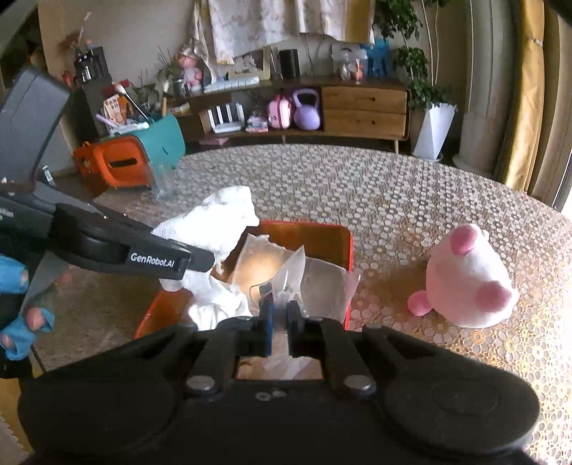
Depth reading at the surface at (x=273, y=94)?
1580 mm
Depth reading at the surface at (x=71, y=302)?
323 mm
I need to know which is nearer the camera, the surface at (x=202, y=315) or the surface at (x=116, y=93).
the surface at (x=202, y=315)
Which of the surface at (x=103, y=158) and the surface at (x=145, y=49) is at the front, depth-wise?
the surface at (x=103, y=158)
